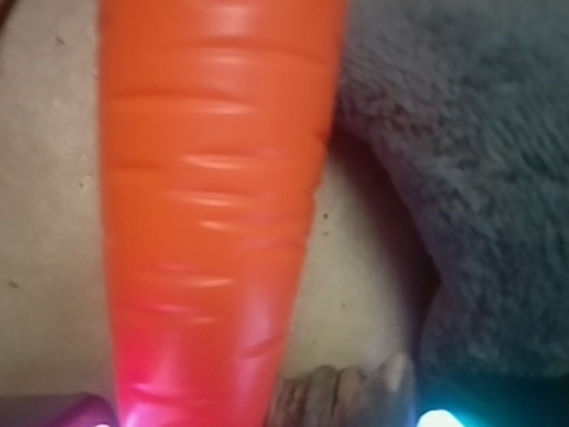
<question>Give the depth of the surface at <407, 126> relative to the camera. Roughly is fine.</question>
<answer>0.05 m</answer>
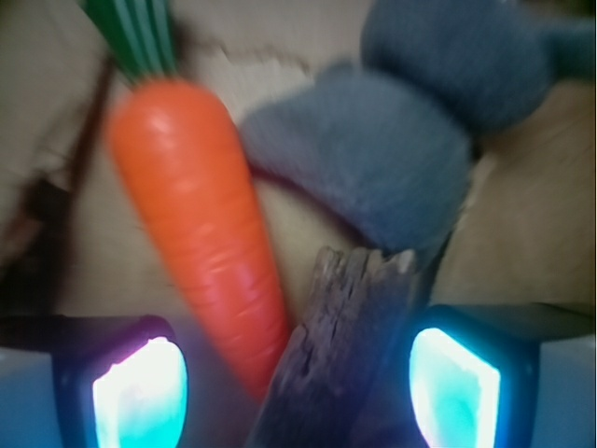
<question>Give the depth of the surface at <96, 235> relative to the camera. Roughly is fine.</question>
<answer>0.09 m</answer>
